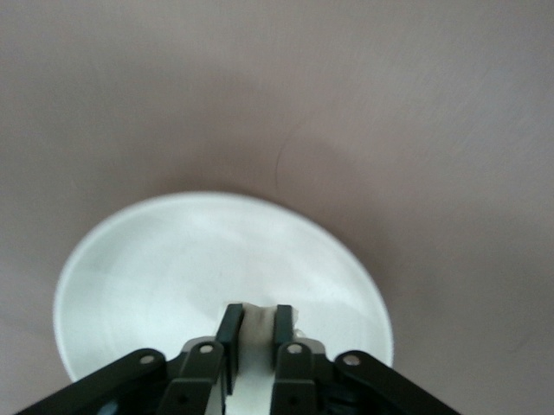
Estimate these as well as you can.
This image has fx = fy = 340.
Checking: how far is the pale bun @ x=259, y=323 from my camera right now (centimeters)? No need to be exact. About 13 cm
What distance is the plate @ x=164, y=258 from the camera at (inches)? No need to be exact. About 7 in
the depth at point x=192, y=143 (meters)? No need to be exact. About 0.18 m
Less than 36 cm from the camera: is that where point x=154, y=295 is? Yes
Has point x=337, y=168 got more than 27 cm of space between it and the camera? No
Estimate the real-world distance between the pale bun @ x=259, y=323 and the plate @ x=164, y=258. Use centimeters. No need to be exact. About 7 cm
